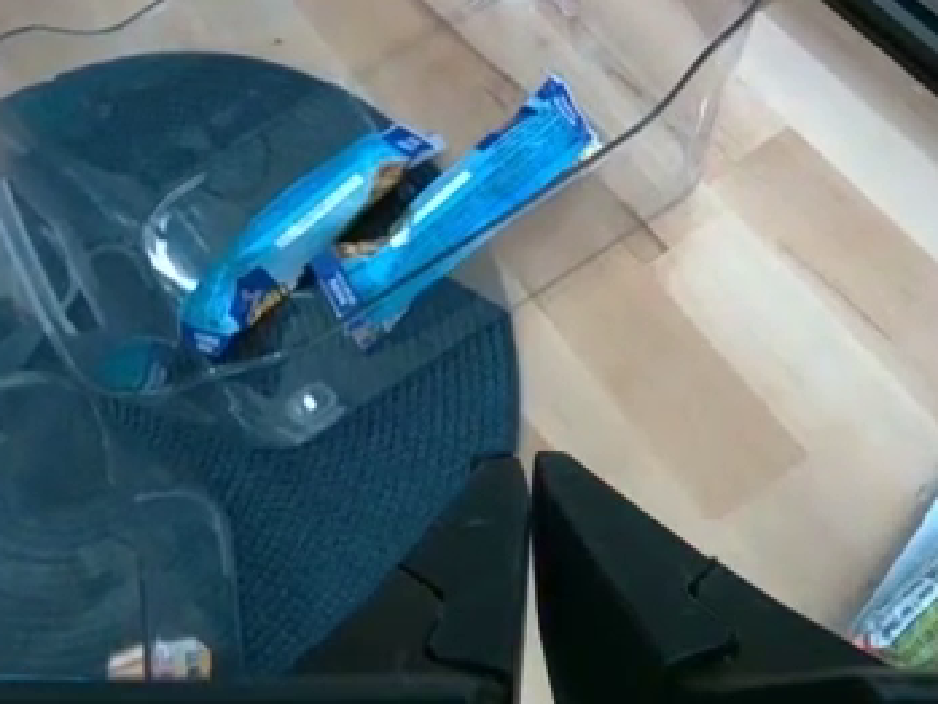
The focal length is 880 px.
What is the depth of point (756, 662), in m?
0.060
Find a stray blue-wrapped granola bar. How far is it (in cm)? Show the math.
Pixel: (372, 275)
Endpoints: (334, 309), (582, 116)
Span in the image = √((582 - 334)² + (309 - 116)²) = 314 px
True span ≈ 13.0 cm
Distance = focal length × true span / span in the image = 880 × 13.0 / 314 = 36.4 cm
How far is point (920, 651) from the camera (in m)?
0.266
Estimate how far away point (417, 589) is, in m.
0.070
